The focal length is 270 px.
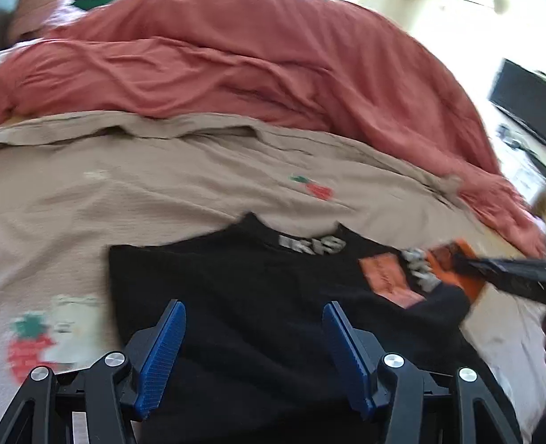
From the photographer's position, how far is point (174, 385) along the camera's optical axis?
140mm

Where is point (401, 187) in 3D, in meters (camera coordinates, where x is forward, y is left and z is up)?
(0.586, -0.299, 0.083)

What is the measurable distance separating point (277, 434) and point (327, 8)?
2.413ft

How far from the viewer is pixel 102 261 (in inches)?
8.12

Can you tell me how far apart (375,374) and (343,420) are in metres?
0.128

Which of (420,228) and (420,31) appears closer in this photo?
(420,228)

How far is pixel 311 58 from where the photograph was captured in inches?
19.99

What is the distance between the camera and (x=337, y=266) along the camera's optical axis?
29.3 centimetres

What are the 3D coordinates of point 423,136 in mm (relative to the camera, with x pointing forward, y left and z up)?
(731, -470, 269)

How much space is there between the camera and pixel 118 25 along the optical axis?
387mm

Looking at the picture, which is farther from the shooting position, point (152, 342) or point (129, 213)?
point (129, 213)

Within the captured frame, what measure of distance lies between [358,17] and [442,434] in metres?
0.763

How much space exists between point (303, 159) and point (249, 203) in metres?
0.201

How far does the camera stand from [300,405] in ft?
0.478

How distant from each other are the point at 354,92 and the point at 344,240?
1.342ft

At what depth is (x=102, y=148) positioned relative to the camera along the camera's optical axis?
1.038 ft

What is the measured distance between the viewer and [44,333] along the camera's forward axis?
0.138 meters

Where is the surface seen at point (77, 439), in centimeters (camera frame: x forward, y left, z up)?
(9.4, 11.8, -13.3)

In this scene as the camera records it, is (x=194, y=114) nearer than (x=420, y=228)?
Yes

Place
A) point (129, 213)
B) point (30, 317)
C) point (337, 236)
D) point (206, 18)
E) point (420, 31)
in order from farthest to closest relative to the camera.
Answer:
point (420, 31) > point (206, 18) > point (337, 236) > point (129, 213) > point (30, 317)

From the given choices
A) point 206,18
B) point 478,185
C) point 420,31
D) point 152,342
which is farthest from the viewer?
point 420,31

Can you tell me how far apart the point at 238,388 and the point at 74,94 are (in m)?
0.473

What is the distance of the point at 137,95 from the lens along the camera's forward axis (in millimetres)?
363
